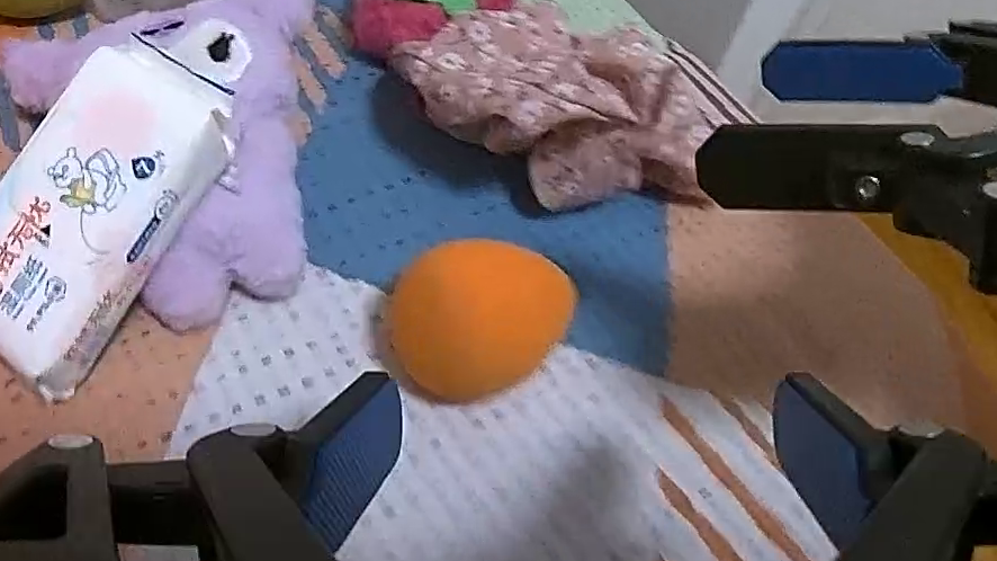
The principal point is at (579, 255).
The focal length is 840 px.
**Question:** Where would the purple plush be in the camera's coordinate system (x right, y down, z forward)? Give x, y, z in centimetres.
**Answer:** (-9.0, -2.5, 22.2)

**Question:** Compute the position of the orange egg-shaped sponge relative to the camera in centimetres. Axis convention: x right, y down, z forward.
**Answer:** (-2.3, 2.9, 20.0)

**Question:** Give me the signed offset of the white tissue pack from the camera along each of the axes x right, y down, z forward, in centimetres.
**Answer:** (-11.2, 0.6, 17.1)

